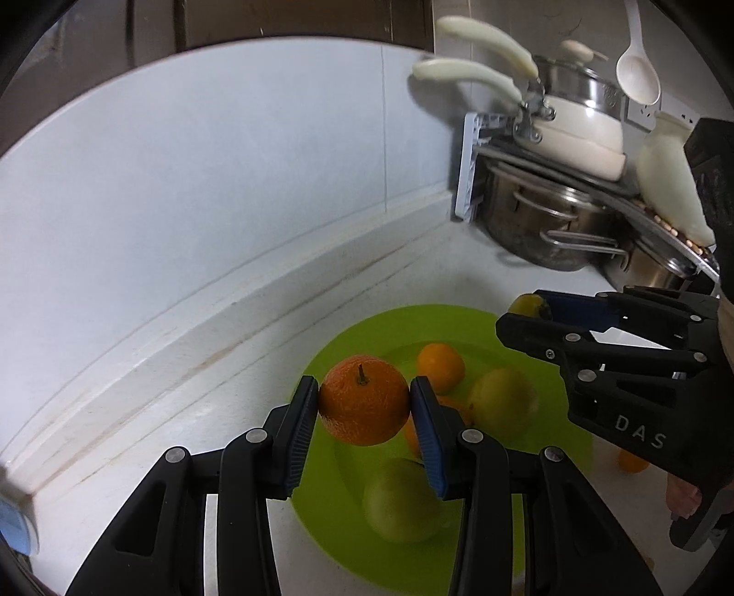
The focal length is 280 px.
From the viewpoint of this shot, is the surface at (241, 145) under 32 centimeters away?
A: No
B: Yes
B
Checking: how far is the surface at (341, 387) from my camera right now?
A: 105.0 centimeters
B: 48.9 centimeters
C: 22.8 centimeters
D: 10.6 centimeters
D
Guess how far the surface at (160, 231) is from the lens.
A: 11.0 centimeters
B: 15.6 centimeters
B
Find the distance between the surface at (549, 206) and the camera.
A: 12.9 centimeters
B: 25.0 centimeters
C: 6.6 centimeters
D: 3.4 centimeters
B
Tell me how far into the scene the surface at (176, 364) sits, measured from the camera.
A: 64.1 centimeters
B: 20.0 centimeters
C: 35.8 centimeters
B
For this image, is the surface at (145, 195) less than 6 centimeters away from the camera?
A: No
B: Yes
A
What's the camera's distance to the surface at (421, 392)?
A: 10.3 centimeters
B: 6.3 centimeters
A
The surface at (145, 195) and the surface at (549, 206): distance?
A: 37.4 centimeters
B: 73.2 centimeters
A
